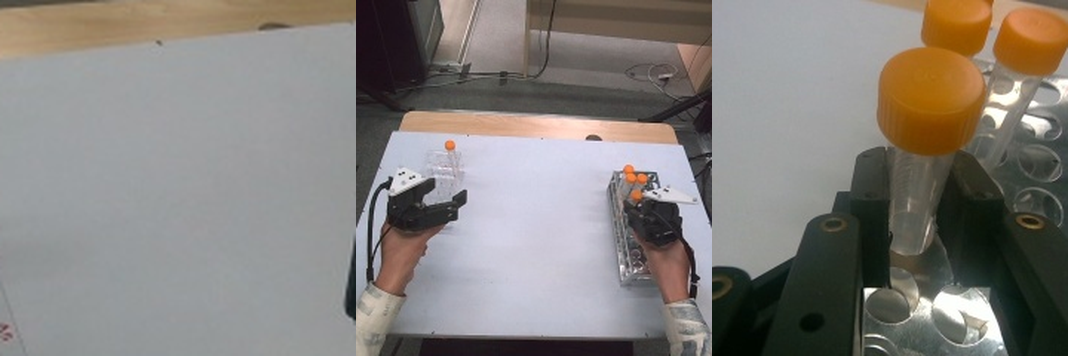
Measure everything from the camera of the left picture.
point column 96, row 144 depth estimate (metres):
0.324
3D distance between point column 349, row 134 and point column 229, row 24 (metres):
0.179
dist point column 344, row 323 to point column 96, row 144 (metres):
0.163
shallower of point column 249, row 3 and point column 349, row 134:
point column 349, row 134
